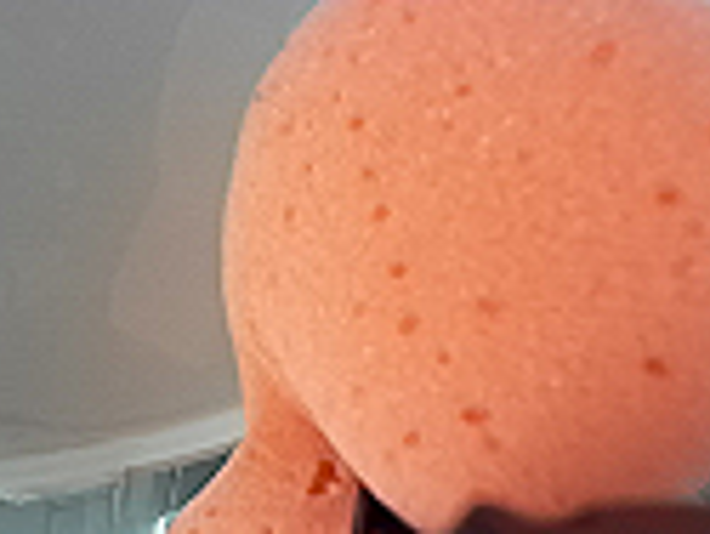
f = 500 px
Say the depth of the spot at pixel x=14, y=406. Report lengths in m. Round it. approx. 0.20 metres
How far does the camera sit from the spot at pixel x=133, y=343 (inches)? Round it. approx. 9 inches
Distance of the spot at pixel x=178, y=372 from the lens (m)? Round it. approx. 0.23 metres
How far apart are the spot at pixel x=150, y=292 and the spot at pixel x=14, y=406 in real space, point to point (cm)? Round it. approx. 7 centimetres
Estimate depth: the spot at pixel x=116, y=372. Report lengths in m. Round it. approx. 0.22 metres
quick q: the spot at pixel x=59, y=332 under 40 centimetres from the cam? yes
